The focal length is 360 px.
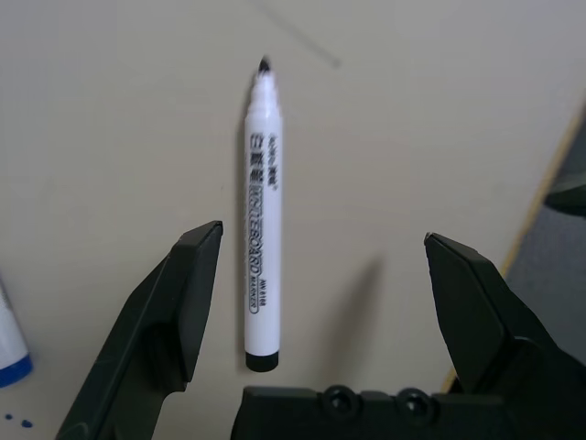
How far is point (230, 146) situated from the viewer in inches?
5.67

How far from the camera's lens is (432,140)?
152 millimetres

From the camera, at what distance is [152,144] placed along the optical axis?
141 millimetres

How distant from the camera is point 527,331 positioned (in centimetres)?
7.7

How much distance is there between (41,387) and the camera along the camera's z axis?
0.507 ft

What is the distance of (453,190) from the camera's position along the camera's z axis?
0.157 metres

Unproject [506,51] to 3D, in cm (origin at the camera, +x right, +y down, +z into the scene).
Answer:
(8.9, -7.0, 14.8)

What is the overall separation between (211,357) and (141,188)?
7.9 centimetres

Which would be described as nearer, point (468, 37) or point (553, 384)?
point (553, 384)

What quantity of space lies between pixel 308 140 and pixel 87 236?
9.7cm

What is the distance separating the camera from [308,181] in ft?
0.490

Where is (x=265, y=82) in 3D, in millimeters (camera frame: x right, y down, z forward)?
(-10, -53, 138)

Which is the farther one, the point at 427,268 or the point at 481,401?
the point at 427,268

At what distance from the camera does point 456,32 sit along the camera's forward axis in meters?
0.145

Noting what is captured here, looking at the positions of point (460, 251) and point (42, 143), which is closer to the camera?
point (460, 251)

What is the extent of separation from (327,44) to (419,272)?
10.4 cm

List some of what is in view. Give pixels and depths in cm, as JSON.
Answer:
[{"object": "black cap", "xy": [262, 362], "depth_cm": 15.7}]
